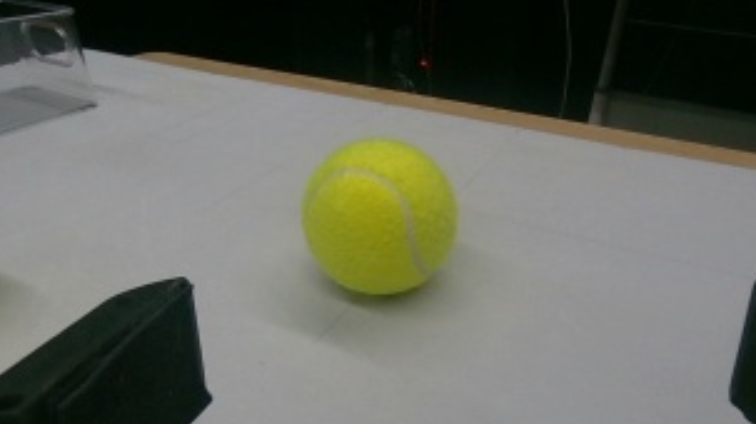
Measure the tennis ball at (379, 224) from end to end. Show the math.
True size ≈ 6.2 cm
Edges: (379, 138), (379, 293)
Size in pixels = 293 - 138 = 155 px
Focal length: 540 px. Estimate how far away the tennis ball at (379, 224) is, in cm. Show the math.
Distance = focal length * true size / size in pixels = 540 * 6.2 / 155 = 21.6 cm
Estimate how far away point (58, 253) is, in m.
0.27
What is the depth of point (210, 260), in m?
0.26
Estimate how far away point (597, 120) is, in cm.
156.0
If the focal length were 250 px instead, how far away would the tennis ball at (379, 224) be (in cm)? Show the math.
Distance = focal length * true size / size in pixels = 250 * 6.2 / 155 = 10.0 cm
